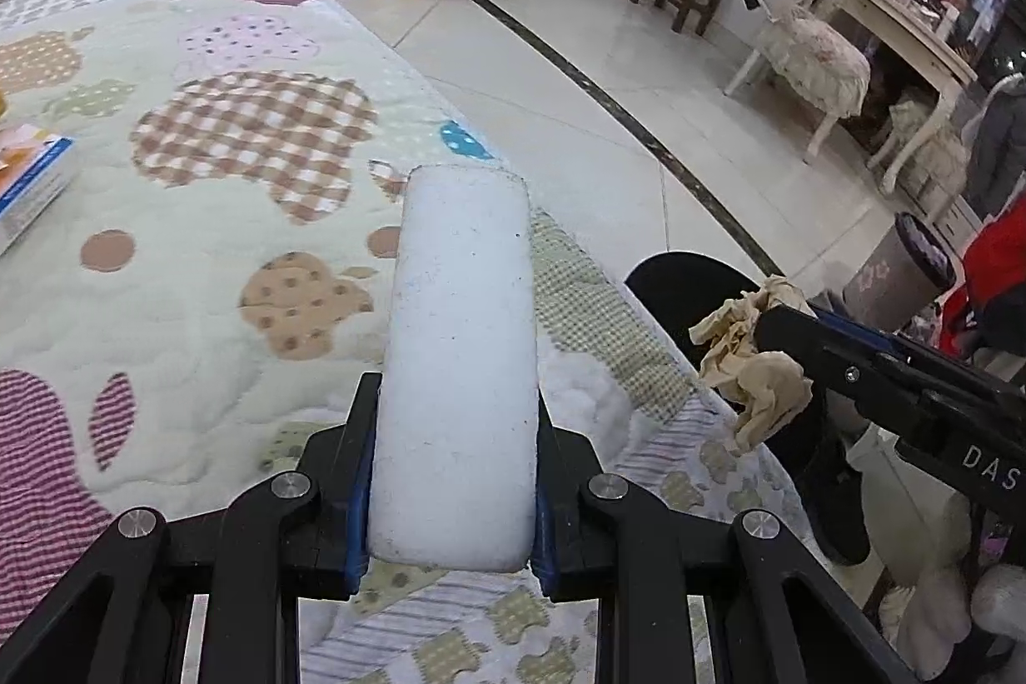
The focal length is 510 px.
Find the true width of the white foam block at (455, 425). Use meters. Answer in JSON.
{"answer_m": 0.027}
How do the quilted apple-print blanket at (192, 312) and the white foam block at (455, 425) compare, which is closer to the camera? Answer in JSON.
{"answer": "white foam block"}
